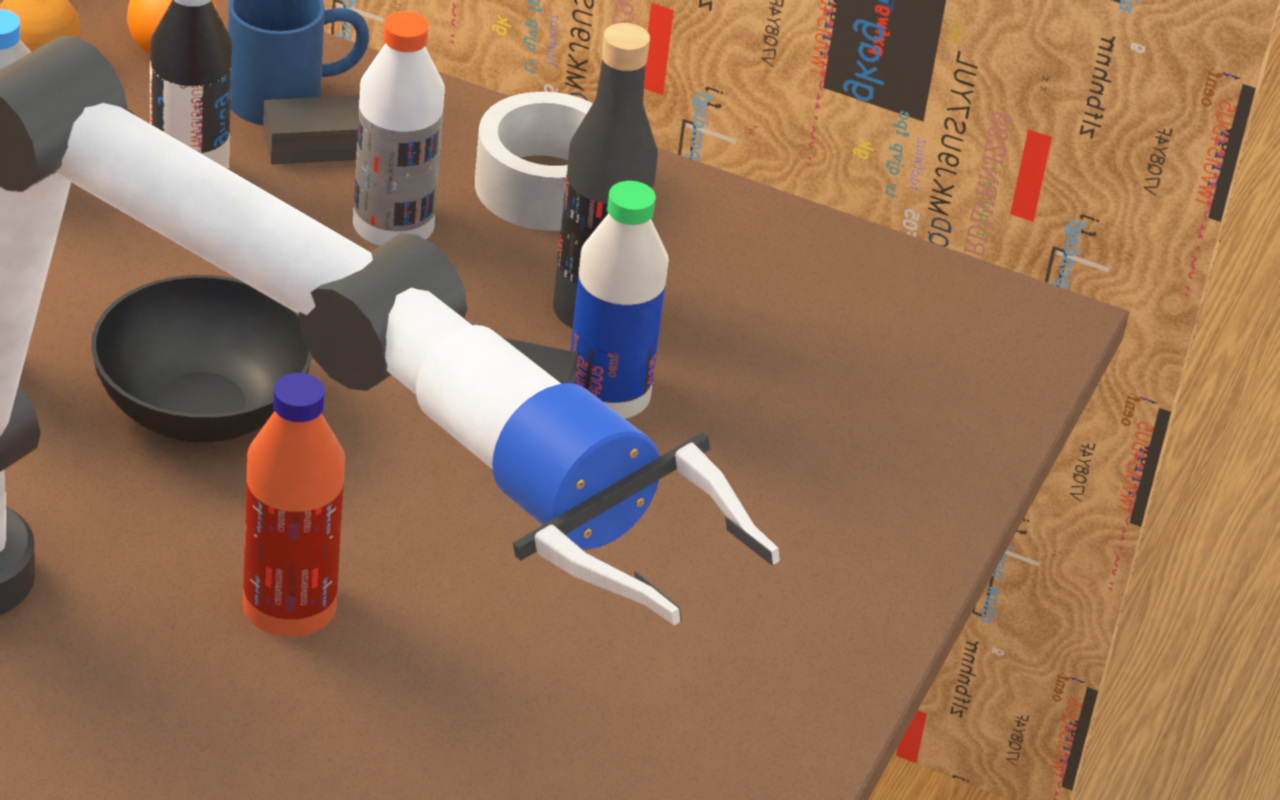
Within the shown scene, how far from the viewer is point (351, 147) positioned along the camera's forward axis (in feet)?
8.301

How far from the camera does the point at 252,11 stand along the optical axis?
256.5cm

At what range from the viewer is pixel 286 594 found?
2141 mm

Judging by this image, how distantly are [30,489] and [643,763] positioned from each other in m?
0.445

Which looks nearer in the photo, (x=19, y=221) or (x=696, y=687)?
(x=19, y=221)

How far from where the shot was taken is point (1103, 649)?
305.0 centimetres

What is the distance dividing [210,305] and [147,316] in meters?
0.043

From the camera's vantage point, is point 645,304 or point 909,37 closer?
point 645,304

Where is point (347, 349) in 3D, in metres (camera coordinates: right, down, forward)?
(-0.158, -0.027, 1.880)

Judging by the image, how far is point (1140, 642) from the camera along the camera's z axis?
133.08 inches

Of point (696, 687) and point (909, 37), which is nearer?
point (696, 687)

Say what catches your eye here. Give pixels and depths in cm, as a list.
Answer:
- mug [284,51]: 251.7 cm
- bottle [399,135]: 240.1 cm

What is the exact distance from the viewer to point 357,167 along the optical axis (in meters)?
2.445

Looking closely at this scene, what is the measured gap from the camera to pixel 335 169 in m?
2.528

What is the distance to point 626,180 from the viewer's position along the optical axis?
232.9 cm

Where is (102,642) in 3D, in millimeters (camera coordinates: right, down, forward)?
(-331, 149, 2146)

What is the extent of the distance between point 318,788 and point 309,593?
0.439 ft

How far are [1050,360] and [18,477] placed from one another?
719mm
